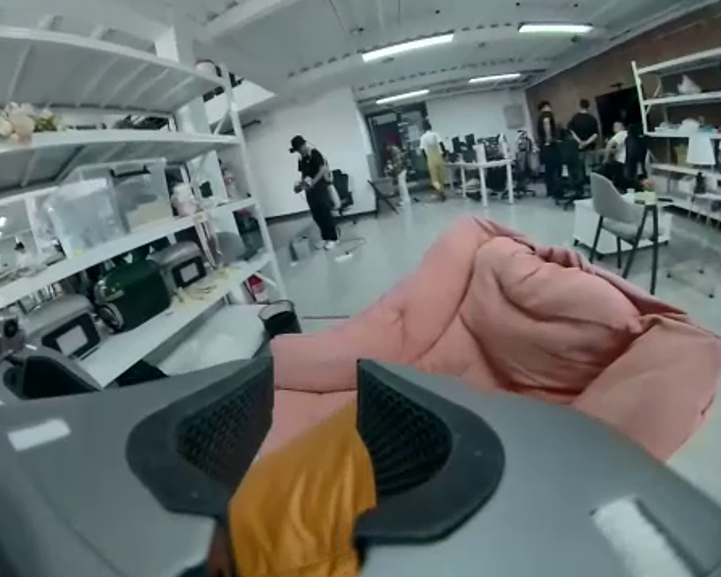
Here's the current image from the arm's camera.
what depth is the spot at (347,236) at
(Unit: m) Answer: 3.844
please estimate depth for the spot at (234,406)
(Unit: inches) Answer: 3.0
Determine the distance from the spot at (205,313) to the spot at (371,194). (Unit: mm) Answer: 3945
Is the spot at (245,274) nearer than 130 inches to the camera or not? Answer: Yes.
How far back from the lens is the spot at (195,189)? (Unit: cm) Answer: 140.8
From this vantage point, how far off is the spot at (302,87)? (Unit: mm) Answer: 3184
